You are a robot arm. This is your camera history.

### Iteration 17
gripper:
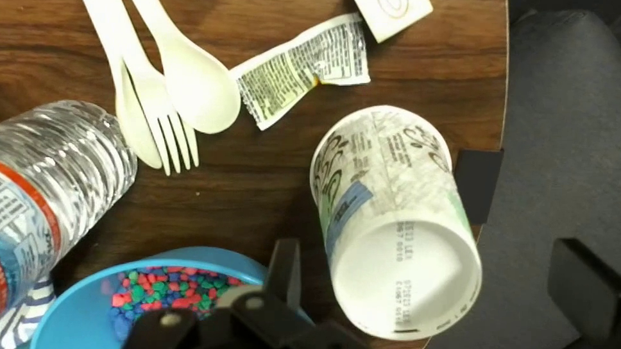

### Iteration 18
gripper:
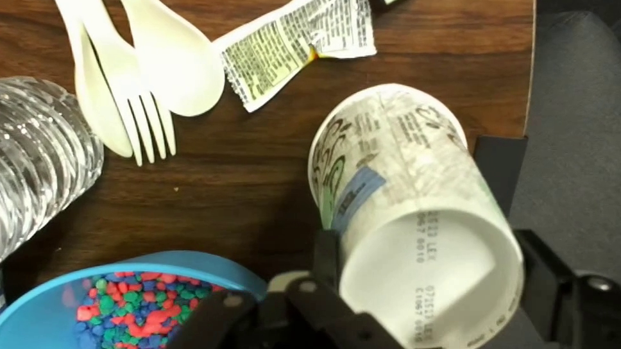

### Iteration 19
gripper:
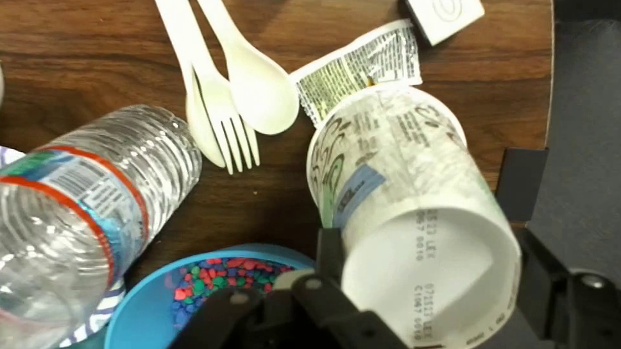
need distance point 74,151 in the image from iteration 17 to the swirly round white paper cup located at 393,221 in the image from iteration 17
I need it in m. ~0.155 m.
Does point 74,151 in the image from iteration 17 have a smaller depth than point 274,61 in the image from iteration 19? Yes.
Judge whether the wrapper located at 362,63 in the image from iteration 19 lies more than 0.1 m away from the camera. Yes.
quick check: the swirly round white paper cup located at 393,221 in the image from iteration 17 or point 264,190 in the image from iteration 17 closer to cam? The swirly round white paper cup located at 393,221 in the image from iteration 17.
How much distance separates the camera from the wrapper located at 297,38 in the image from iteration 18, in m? ~0.236 m.
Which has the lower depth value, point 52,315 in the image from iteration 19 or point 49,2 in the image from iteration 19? Point 52,315 in the image from iteration 19.
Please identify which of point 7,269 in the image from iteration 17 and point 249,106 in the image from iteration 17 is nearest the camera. Point 7,269 in the image from iteration 17.
